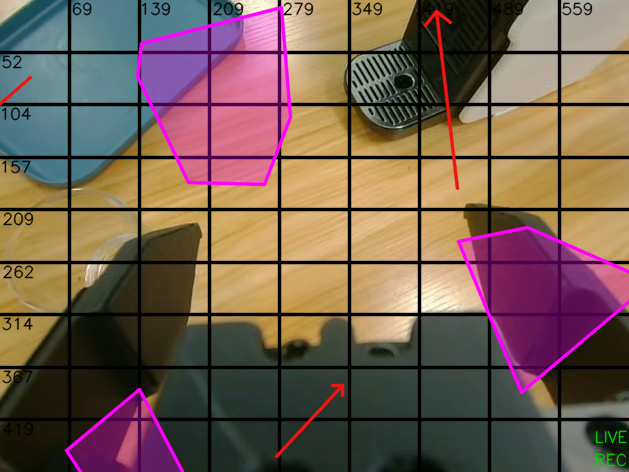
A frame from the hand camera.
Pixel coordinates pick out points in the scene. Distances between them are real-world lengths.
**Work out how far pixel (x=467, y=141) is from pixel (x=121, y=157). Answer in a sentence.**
That's roughly 318 mm.

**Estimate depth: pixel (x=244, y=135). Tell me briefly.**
Somewhere near 315 mm.

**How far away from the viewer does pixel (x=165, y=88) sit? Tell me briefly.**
About 318 mm.

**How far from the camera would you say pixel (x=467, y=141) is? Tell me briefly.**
335 mm.

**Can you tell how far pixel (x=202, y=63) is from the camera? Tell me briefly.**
About 330 mm.

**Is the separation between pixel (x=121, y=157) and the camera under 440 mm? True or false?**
True

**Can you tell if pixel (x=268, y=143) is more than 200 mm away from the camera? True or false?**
True

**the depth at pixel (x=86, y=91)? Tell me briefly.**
Depth: 310 mm.

